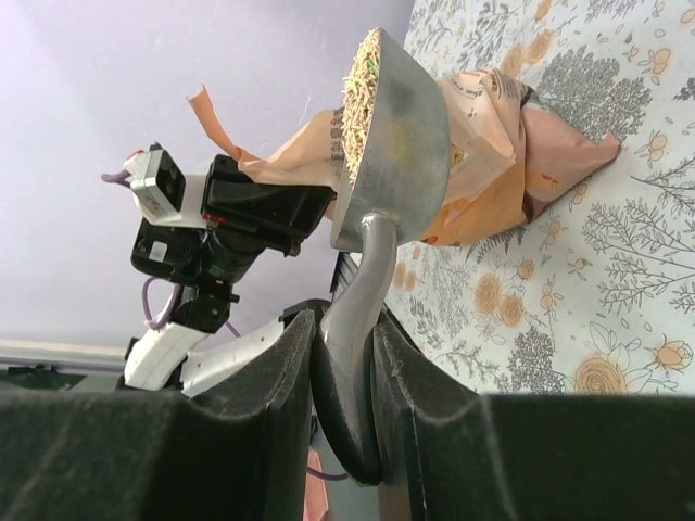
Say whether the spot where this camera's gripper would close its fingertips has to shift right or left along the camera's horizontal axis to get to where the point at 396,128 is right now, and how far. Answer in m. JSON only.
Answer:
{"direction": "right", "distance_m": 0.020}

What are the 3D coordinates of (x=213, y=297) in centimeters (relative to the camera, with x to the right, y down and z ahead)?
(-14.8, 3.6, 47.0)

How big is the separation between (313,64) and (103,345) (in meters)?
0.700

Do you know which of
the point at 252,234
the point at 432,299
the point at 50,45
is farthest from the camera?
the point at 50,45

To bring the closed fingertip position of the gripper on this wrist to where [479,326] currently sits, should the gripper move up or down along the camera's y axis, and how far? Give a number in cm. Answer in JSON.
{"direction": "down", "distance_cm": 4.1}

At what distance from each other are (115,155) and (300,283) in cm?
42.9

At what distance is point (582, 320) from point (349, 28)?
694 mm

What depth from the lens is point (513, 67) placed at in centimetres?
43.4

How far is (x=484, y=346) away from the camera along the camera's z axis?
408 mm

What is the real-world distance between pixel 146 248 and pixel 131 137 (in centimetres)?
43.9

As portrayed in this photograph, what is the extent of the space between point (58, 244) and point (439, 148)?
845mm

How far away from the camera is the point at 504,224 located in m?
0.354

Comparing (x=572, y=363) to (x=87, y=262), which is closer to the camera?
(x=572, y=363)

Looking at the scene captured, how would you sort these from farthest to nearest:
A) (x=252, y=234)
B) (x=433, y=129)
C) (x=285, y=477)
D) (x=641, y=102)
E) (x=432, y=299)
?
(x=432, y=299) > (x=252, y=234) > (x=641, y=102) > (x=433, y=129) > (x=285, y=477)

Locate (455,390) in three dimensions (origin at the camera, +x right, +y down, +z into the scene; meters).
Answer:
(0.020, 0.023, 0.080)

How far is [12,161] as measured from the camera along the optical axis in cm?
72.6

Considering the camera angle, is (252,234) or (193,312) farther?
(193,312)

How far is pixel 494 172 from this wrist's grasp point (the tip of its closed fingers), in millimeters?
183

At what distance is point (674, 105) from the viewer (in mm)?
265

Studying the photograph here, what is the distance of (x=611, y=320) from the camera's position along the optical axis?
283 mm

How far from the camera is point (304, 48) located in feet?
2.550

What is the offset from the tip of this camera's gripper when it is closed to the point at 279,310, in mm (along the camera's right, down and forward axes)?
(-149, 82, 793)

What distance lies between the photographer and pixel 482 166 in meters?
0.278

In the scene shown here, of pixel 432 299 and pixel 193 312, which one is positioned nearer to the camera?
pixel 193 312

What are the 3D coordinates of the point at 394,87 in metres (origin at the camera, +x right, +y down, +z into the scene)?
(0.018, -0.069, 0.165)

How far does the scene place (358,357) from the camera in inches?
4.79

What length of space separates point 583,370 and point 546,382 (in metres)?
0.037
